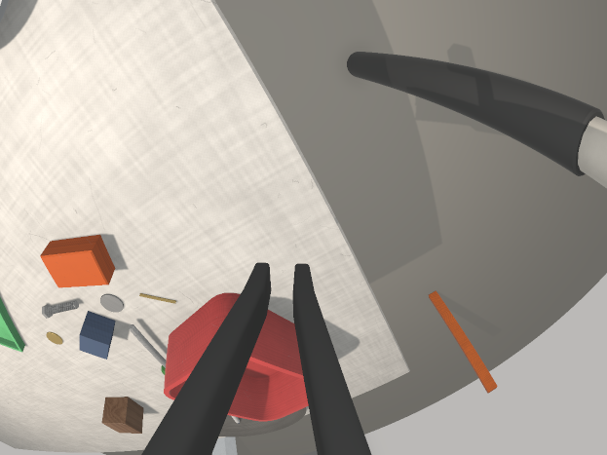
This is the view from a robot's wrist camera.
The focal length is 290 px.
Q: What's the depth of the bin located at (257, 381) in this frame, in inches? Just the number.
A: 13.0
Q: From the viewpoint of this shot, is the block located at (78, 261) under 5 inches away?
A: Nope.
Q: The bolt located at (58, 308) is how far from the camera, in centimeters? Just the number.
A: 20.4
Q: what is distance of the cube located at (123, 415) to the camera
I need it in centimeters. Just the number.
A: 30.3
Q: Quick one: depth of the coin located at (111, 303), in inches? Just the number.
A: 8.7
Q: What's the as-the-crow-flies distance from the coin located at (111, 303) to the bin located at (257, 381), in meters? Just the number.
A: 0.203
